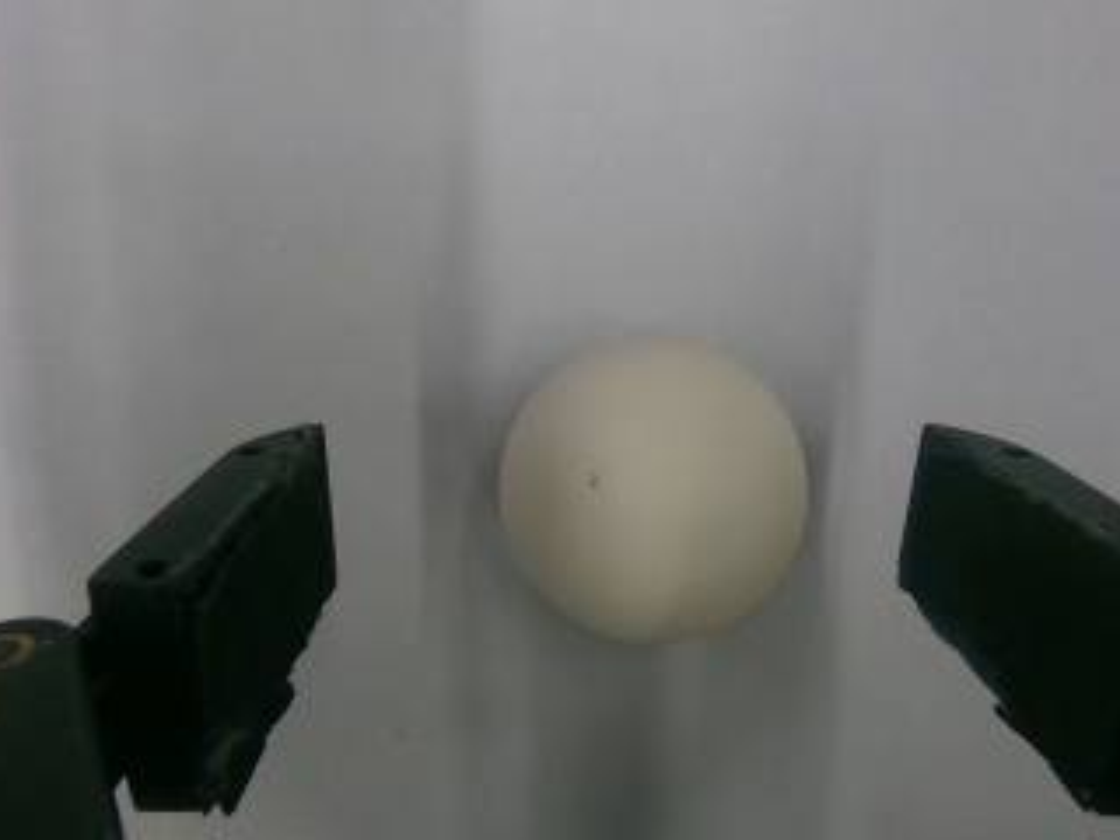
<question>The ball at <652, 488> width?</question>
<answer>3.9 cm</answer>
